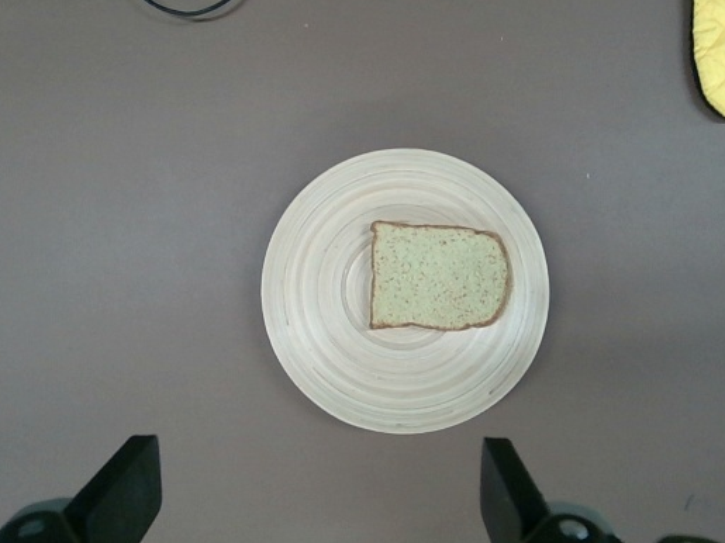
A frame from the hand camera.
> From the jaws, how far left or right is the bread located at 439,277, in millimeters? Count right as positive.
99
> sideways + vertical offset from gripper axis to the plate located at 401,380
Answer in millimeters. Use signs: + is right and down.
61, 103
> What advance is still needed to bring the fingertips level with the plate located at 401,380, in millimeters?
425
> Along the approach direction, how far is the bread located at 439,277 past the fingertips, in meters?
0.418
